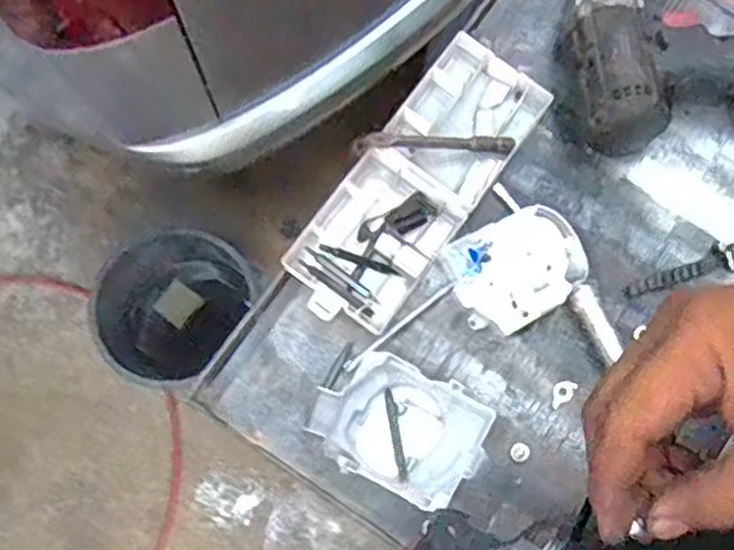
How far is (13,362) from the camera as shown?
1.434 meters

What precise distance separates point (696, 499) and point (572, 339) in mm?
270

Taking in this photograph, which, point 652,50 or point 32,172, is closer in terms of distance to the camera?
point 652,50

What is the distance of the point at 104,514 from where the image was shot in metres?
1.336

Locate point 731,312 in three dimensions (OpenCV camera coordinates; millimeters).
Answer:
(130, 13, 261)

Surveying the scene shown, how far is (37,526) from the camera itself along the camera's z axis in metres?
1.334

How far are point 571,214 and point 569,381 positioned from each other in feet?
0.412

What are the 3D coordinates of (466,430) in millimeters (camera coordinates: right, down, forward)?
(67, 106, 500)

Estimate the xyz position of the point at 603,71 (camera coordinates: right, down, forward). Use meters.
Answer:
(0.162, -0.137, 0.519)

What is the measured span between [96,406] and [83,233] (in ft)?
1.096

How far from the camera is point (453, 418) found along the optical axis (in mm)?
509

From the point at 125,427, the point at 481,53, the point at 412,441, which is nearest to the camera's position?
the point at 412,441

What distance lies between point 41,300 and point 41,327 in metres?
0.052

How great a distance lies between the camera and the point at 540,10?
0.590 meters

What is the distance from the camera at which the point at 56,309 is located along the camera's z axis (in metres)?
1.447

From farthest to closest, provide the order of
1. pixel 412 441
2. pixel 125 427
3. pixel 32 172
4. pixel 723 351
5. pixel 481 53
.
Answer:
pixel 32 172 > pixel 125 427 > pixel 481 53 > pixel 412 441 > pixel 723 351

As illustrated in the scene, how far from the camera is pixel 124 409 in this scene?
4.508 feet

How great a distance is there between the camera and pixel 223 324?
54.12 inches

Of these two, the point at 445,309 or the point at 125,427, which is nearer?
the point at 445,309

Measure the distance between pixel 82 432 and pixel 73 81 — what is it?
0.661 meters

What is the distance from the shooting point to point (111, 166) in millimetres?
1501

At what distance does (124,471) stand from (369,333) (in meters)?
0.975

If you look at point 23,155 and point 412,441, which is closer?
point 412,441
